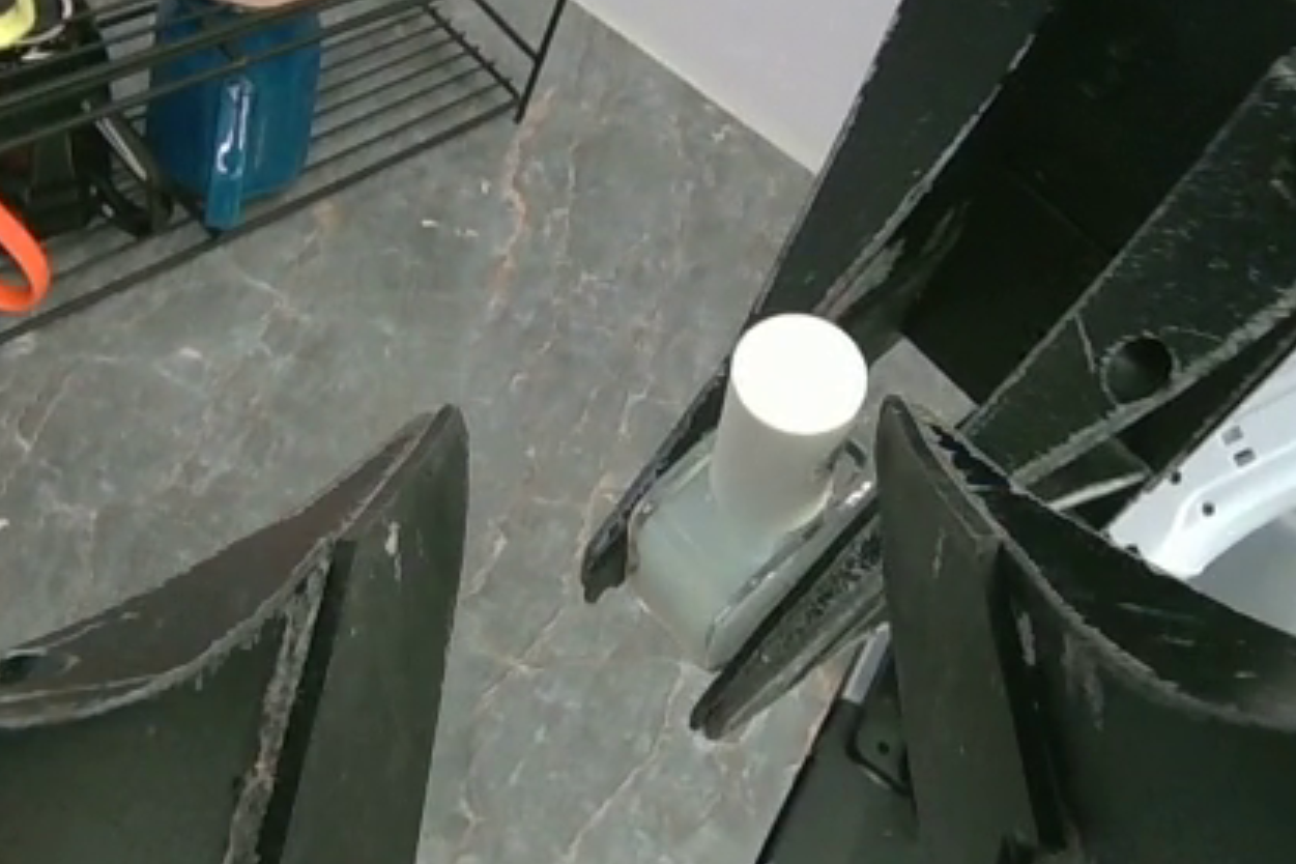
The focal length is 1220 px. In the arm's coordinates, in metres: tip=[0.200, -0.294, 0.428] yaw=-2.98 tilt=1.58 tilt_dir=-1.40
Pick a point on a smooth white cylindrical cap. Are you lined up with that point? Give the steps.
Smooth white cylindrical cap: at (797, 402)
Where the gripper would land if lowered vertically: (672, 435)
Offset right in the image ≈ 0.009 m
Offset up in the image ≈ -0.005 m, ignoring height (the point only appears above the landing spot because of the viewpoint)
Image right, in the arm's axes = (cos(yaw), sin(yaw)) = (cos(-2.98), sin(-2.98)) = (-0.987, -0.161)
Image up, in the arm's axes = (-sin(yaw), cos(yaw)) = (0.161, -0.987)
Move = offset right × image right + offset up × image up = 0.009 × (-0.987, -0.161) + (-0.005) × (0.161, -0.987) = (-0.010, 0.003) m
New position = tip + move = (0.200, -0.294) + (-0.010, 0.003) = (0.190, -0.291) m
Length of the move = √((-0.010)² + 0.003²) = 0.010 m
Lined up (within 0.02 m)? 0.010 < 0.02, so yes
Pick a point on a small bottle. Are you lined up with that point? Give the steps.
Small bottle: at (735, 526)
Where the gripper would land if lowered vertically: (672, 435)
Offset right in the image ≈ 0.016 m
Offset up in the image ≈ -0.001 m
Image right, in the arm's axes = (cos(yaw), sin(yaw)) = (cos(-2.98), sin(-2.98)) = (-0.987, -0.161)
Image up, in the arm's axes = (-sin(yaw), cos(yaw)) = (0.161, -0.987)
Move = offset right × image right + offset up × image up = 0.016 × (-0.987, -0.161) + (-0.001) × (0.161, -0.987) = (-0.016, -0.002) m
New position = tip + move = (0.200, -0.294) + (-0.016, -0.002) = (0.184, -0.296) m
Length of the move = √((-0.016)² + (-0.002)²) = 0.016 m
Lined up (within 0.02 m)? 0.016 < 0.02, so yes
